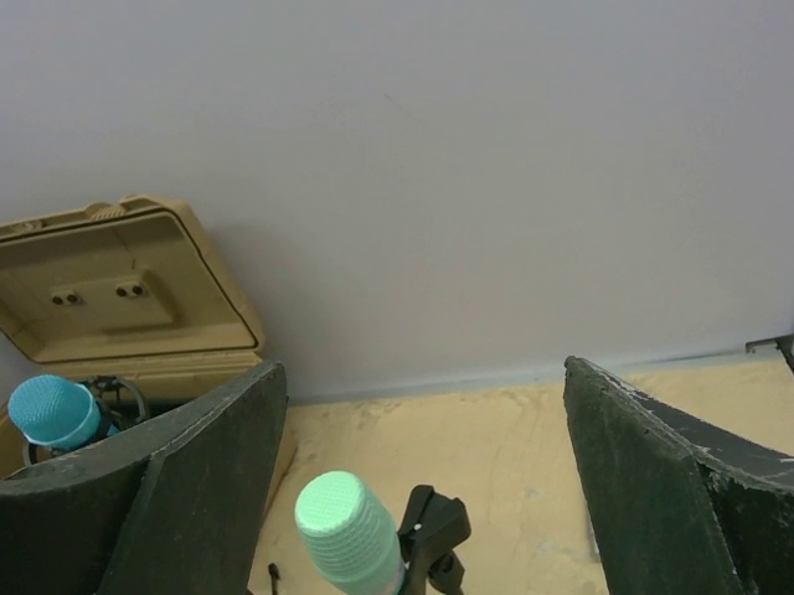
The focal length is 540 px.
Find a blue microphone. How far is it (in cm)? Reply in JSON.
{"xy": [53, 408], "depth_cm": 38.1}
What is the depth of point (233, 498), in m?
0.10
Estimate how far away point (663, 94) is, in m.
0.54
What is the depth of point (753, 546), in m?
0.07
